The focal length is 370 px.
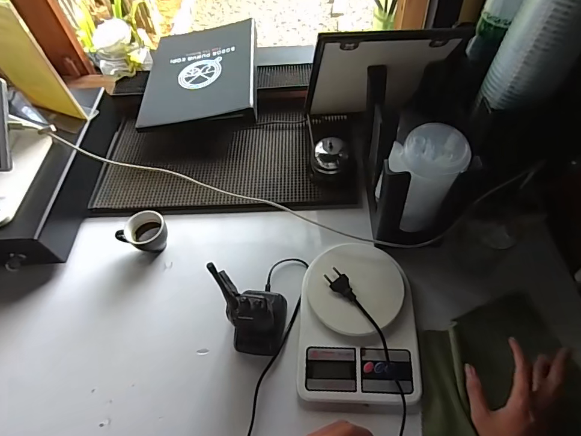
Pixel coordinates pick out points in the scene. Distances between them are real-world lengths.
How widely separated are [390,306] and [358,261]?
80 mm

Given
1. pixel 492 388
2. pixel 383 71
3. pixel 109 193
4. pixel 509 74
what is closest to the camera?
pixel 509 74

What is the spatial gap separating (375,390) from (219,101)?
1.916 ft

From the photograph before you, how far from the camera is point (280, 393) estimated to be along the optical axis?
50.4cm

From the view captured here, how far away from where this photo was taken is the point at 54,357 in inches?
21.64

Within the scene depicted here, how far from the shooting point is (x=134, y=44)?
2.925 ft

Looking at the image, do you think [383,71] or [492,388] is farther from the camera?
[383,71]

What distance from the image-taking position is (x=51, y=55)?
0.820 m

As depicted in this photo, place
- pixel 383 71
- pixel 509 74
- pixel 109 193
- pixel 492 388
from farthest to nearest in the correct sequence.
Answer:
pixel 109 193 > pixel 383 71 > pixel 492 388 > pixel 509 74

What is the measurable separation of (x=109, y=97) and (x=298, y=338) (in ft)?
2.143

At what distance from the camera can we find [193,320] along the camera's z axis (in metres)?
0.575

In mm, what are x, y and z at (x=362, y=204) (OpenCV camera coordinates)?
(134, -26, 666)

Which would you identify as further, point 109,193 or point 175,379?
point 109,193

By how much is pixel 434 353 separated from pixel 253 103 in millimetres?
537

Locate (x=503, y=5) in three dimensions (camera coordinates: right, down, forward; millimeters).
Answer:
(287, -285, 475)

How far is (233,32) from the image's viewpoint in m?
0.873

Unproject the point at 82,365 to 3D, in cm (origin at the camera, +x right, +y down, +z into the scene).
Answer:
(-29.6, 21.0, 54.2)

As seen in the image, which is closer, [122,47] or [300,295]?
[300,295]

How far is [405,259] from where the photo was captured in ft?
1.885

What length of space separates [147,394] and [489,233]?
0.542 meters

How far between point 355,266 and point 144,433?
0.358 metres

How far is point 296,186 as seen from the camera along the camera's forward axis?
2.352 ft

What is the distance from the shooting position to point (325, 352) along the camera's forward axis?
50.9 centimetres
